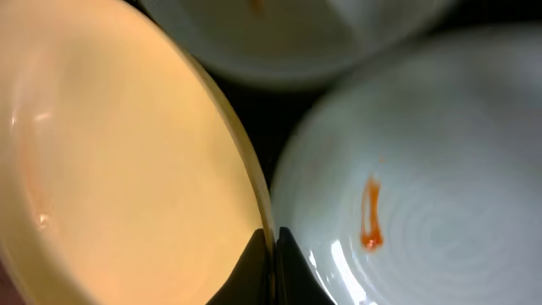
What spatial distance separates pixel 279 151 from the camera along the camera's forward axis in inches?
5.98

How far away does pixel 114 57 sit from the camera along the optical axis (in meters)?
0.11

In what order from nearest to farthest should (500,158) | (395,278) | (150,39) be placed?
(150,39), (500,158), (395,278)

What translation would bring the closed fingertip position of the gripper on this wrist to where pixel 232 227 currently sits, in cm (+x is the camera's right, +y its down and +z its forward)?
(-1.3, -0.6, 1.0)

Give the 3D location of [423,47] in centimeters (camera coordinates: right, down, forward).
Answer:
(6.7, -4.5, 11.7)

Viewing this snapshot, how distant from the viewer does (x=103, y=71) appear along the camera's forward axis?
0.11 metres

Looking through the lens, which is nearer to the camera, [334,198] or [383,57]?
[383,57]

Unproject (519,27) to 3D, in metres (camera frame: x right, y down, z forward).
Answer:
(0.098, -0.048, 0.106)

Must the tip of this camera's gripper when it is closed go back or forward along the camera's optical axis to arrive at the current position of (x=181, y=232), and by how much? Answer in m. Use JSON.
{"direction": "forward", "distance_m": 0.019}

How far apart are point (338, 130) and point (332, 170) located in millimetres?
22

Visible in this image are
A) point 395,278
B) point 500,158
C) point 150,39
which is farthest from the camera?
point 395,278

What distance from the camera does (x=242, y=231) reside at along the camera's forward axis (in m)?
0.10

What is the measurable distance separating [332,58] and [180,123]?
0.08 m

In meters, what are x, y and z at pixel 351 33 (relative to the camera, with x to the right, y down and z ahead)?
(0.039, -0.055, 0.128)

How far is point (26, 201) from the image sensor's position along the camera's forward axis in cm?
15.1

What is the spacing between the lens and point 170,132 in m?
0.11

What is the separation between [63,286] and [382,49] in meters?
0.20

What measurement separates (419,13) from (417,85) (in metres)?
0.03

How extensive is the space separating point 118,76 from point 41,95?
49mm

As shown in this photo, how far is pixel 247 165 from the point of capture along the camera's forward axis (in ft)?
0.33

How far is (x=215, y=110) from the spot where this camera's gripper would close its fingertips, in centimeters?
5.4

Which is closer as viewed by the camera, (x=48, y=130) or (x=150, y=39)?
(x=150, y=39)

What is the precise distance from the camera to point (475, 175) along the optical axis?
128mm

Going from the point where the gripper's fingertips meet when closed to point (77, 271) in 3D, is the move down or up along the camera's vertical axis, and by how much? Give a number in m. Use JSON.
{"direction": "down", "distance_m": 0.028}

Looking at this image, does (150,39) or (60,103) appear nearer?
(150,39)

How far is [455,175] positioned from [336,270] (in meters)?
0.08

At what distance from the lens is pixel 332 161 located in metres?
0.15
